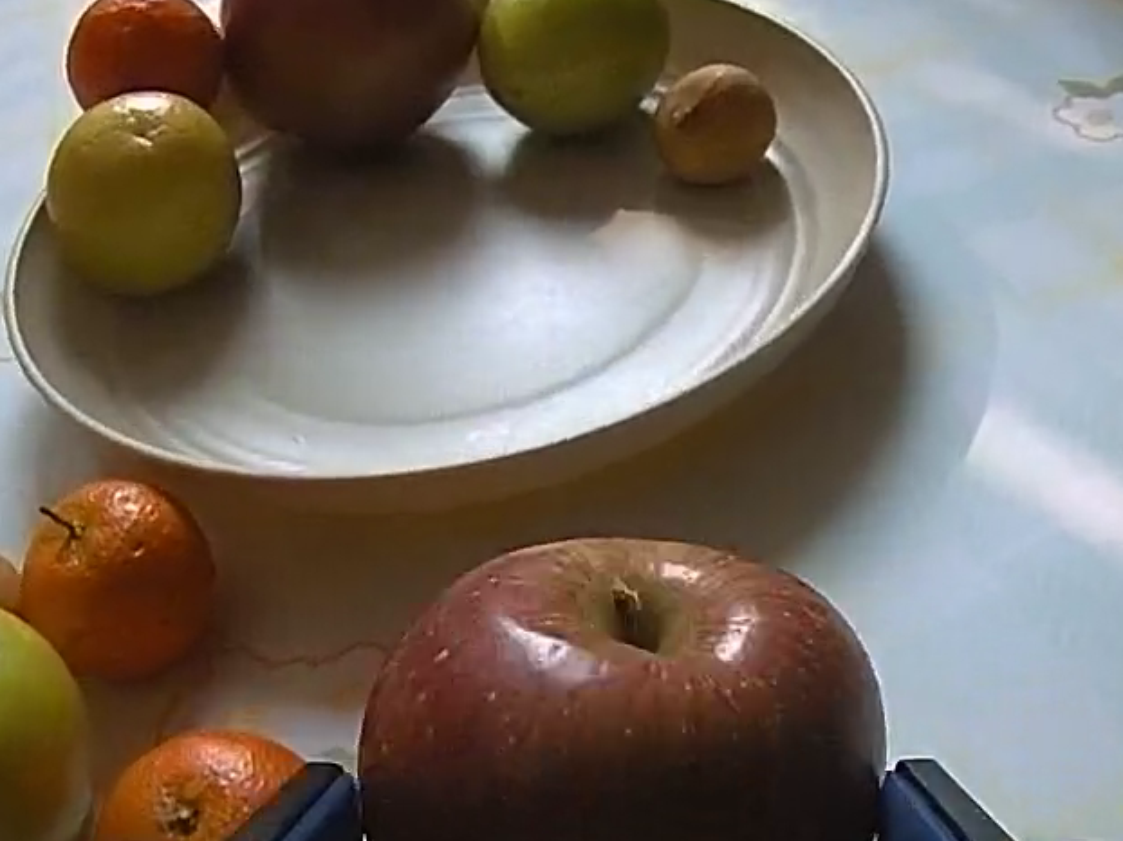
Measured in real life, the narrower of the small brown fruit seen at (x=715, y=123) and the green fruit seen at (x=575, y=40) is the small brown fruit.
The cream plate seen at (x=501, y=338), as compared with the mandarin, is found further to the right in the image.
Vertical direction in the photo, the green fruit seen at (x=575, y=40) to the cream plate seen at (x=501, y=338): down.
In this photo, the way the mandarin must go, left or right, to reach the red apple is right.
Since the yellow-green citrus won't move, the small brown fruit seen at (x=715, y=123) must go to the left in the image to meet it.
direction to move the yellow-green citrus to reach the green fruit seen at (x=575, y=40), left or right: right
